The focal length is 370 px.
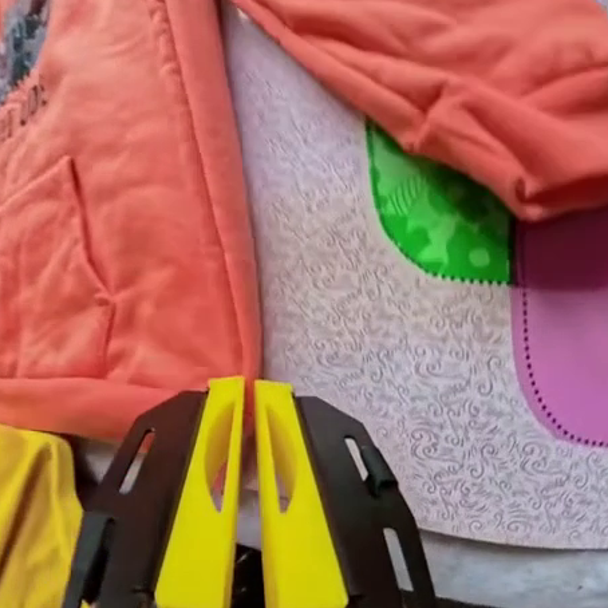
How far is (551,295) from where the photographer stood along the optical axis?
18.7cm

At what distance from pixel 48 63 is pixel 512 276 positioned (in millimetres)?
460

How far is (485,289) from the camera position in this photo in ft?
0.655

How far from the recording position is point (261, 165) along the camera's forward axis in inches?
9.97

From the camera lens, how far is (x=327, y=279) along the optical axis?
23.6 cm

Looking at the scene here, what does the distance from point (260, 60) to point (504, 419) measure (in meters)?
0.288

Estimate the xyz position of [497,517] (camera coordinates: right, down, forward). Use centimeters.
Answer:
(12.2, 12.0, 18.7)

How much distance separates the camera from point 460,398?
0.658ft

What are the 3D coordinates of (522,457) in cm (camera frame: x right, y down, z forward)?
(12.9, 8.0, 18.5)

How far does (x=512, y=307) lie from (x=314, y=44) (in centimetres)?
20.0

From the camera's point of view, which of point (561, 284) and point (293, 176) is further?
point (293, 176)

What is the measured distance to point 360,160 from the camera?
229 millimetres

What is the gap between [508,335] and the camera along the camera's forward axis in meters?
0.195

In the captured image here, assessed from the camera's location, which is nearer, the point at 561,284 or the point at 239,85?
the point at 561,284

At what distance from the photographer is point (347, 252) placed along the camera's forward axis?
0.231m

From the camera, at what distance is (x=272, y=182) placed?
9.84 inches

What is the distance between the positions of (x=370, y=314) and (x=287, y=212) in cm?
8.4

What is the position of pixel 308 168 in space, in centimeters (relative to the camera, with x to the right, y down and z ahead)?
(0.5, -8.9, 24.1)

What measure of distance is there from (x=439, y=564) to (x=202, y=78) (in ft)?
1.222

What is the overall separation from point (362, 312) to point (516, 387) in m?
0.099
